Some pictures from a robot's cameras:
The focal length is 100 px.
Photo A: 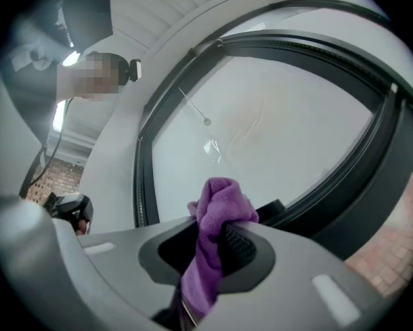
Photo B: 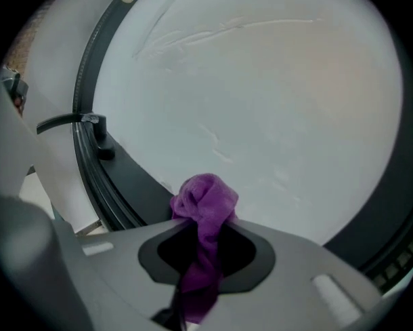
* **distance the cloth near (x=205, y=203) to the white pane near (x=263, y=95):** 0.121 metres
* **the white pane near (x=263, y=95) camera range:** 0.085 metres
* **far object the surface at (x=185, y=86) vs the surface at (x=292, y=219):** The surface at (x=185, y=86)
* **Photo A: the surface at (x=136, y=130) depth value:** 0.829 metres
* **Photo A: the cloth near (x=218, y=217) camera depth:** 0.082 metres
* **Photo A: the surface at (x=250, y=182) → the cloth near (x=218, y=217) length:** 0.187 metres
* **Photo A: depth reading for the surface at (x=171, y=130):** 0.576 metres
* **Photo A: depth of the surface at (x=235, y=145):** 0.297 metres
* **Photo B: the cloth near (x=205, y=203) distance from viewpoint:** 0.085 metres
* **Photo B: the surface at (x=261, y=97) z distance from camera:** 0.086 metres
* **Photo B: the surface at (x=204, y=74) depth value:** 0.102 metres
